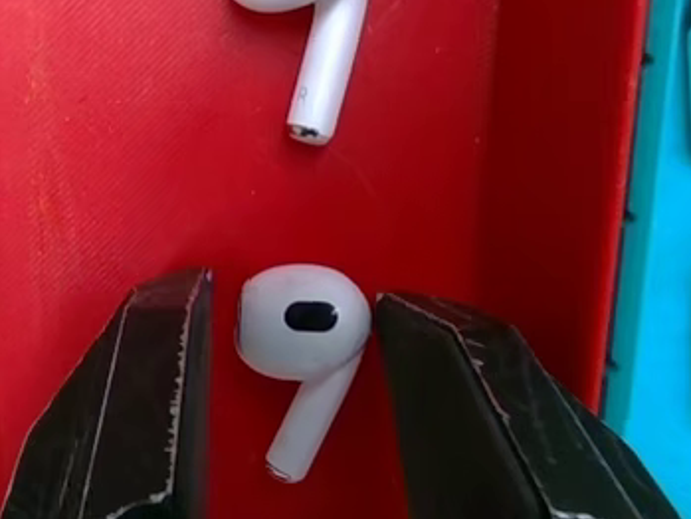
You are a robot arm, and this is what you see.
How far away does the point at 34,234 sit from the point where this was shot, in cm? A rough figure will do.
10 cm.
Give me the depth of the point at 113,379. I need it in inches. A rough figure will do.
I'd estimate 3 in.
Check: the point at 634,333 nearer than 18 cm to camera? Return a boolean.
True
